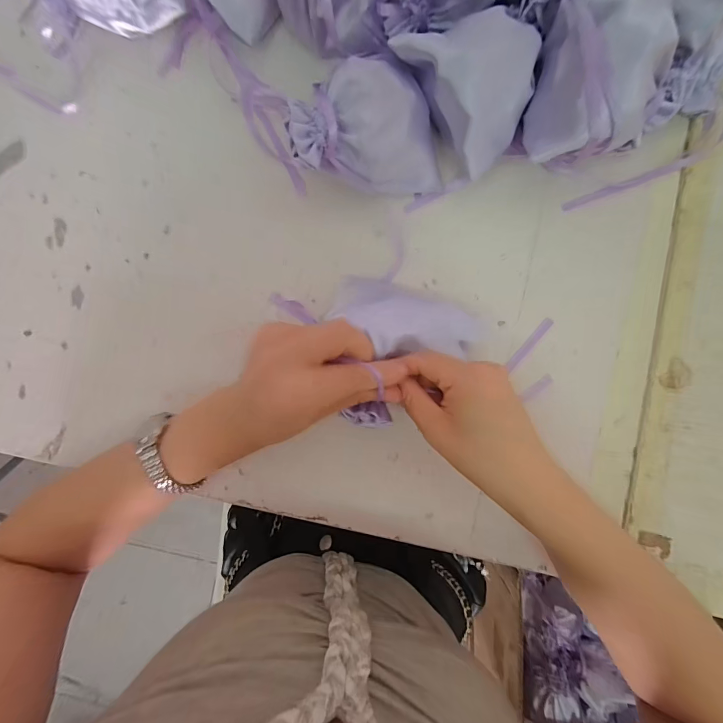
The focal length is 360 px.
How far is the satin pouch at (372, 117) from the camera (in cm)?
29.3
